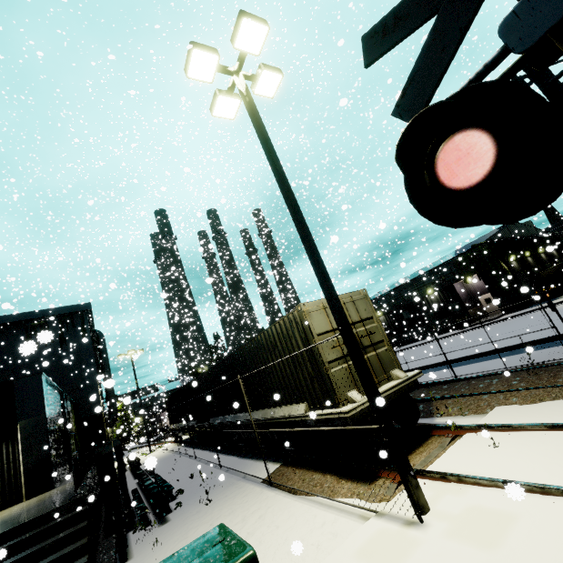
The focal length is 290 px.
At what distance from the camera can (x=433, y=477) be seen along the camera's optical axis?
5.32m

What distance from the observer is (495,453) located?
5.45m

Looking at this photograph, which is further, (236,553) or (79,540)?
(79,540)

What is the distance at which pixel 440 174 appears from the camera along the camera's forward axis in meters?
1.76

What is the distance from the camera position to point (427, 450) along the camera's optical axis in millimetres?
6836

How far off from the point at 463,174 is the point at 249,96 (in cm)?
672

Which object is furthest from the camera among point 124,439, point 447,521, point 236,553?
point 124,439

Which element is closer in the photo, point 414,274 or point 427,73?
point 427,73

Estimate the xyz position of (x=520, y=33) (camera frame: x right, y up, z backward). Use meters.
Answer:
(1.19, 1.24, -1.46)

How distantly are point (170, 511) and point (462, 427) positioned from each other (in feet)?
29.5

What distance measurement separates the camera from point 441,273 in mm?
36413

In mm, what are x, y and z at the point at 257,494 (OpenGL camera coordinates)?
(-663, -5932, -8123)

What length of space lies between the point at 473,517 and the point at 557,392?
4869 millimetres

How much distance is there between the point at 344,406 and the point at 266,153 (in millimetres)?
6092

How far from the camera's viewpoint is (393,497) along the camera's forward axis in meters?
5.49

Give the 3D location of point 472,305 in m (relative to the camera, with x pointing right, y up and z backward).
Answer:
(22.99, -2.83, -35.33)

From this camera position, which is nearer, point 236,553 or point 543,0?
point 543,0

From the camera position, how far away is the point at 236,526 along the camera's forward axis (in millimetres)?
6704

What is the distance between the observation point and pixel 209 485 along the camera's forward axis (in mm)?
10635

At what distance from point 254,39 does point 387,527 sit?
32.0 feet

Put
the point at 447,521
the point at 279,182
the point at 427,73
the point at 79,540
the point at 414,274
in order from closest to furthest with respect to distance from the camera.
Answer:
the point at 427,73 → the point at 447,521 → the point at 279,182 → the point at 79,540 → the point at 414,274

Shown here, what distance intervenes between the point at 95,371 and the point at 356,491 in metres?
29.6

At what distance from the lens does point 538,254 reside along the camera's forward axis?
3882cm
